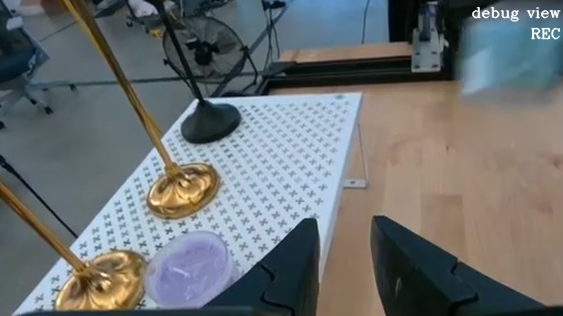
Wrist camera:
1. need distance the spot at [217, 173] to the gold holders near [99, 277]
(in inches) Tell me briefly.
About 5.0 inches, straight-line.
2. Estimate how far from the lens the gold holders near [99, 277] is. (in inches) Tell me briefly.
About 10.1 inches from the camera.
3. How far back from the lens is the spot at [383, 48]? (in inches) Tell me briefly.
Looks like 30.2 inches.
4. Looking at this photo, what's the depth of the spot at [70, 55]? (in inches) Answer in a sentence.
It's 164.4 inches away.
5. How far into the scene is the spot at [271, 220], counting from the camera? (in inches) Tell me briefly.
About 11.2 inches.
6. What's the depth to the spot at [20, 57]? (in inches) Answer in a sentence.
The spot at [20, 57] sits about 119.9 inches away.
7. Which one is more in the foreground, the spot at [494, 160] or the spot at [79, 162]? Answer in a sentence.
Pretty sure it's the spot at [494, 160].
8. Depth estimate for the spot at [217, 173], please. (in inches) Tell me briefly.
Approximately 13.4 inches.
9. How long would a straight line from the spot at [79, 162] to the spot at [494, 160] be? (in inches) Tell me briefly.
roughly 98.5 inches
